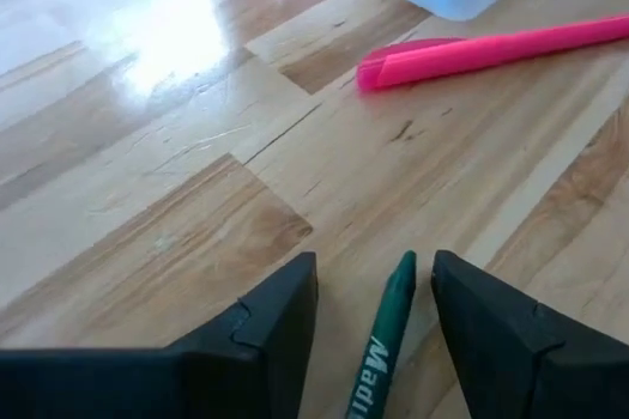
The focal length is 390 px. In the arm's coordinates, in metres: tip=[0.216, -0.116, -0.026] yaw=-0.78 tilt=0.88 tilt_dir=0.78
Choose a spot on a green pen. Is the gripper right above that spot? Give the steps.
Green pen: pixel (381, 346)
Spot straight below the gripper: (381, 274)
Error right in the picture ≈ -0.002 m
Error up in the picture ≈ -0.023 m
Picture right, in the arm's axes = (cos(yaw), sin(yaw)) = (cos(-0.78), sin(-0.78)) = (0.711, -0.703)
Picture up, in the arm's axes = (-sin(yaw), cos(yaw)) = (0.703, 0.711)
Move = error right × picture right + error up × picture up = -0.002 × (0.711, -0.703) + (-0.023) × (0.703, 0.711) = (-0.018, -0.015) m
Target = tip + move = (0.216, -0.116) + (-0.018, -0.015) = (0.198, -0.131) m
Length of the move = √((-0.018)² + (-0.015)²) = 0.023 m
Lined up (within 0.02 m)? 0.023 ≥ 0.02, so no
